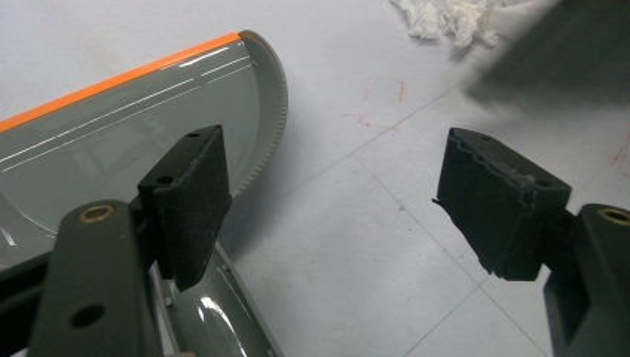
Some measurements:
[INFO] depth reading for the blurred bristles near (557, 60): 22.3 centimetres
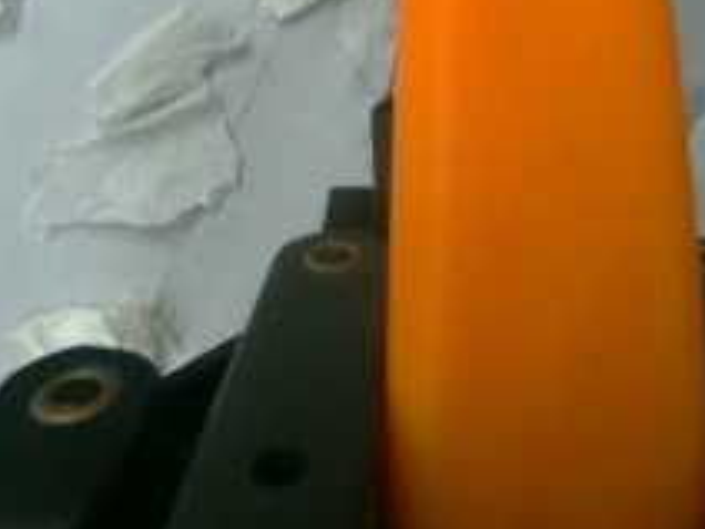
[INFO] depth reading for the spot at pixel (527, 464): 5.9 centimetres
